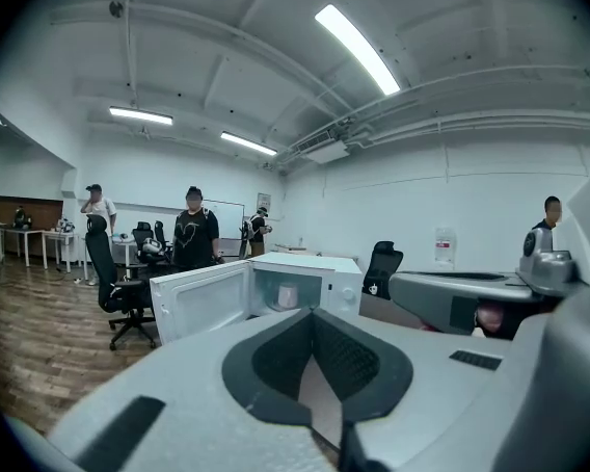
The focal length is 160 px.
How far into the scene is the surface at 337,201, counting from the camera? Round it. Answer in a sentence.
The distance between the camera and the surface at 337,201 comes out to 3.4 m.
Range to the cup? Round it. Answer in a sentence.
Along the camera's viewing axis, the cup is 0.6 m out.
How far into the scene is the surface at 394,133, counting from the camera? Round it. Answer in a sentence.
From where the picture was taken, the surface at 394,133 is about 1.9 m away.
